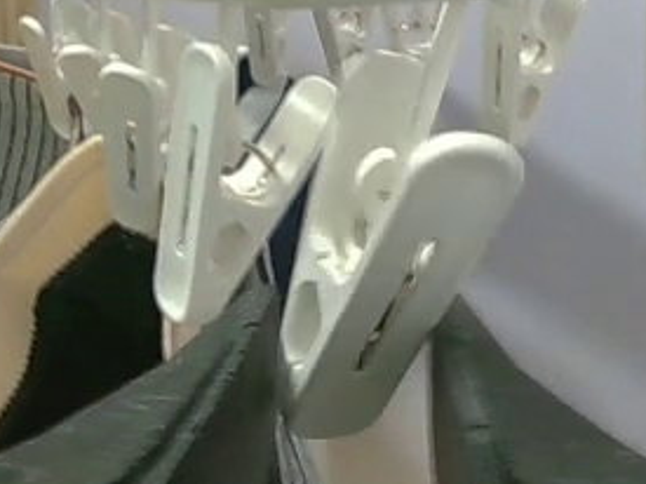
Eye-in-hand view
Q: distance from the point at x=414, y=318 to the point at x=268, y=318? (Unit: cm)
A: It's about 2 cm.
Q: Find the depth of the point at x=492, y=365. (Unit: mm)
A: Maybe 106 mm.
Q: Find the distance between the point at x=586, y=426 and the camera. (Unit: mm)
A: I'd estimate 89 mm.
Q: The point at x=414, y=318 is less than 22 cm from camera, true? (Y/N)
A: Y
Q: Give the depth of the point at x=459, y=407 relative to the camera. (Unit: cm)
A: Approximately 10 cm.
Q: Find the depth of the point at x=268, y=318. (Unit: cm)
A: 14 cm from the camera.
